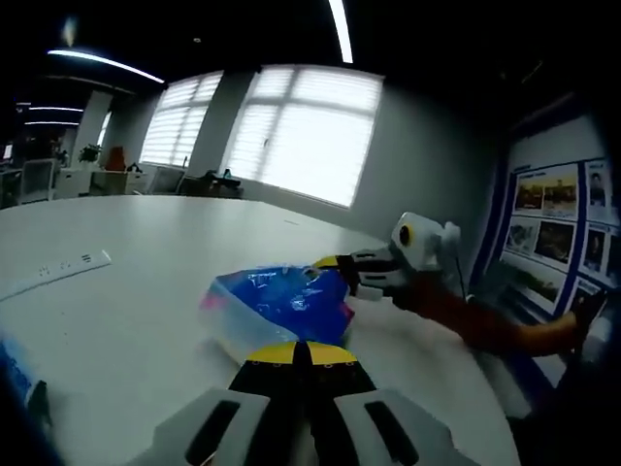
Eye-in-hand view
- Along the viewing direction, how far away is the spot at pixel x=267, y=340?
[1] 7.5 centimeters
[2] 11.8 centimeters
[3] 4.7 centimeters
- [2]
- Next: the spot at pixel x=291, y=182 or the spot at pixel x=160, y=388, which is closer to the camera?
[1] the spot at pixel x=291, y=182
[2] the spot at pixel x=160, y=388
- [2]
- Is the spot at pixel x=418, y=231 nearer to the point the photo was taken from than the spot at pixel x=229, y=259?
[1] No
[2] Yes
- [2]
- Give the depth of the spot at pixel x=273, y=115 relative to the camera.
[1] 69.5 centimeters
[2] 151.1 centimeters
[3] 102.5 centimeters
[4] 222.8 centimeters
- [4]
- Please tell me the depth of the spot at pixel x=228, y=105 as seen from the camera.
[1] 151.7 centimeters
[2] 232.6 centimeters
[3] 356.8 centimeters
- [2]
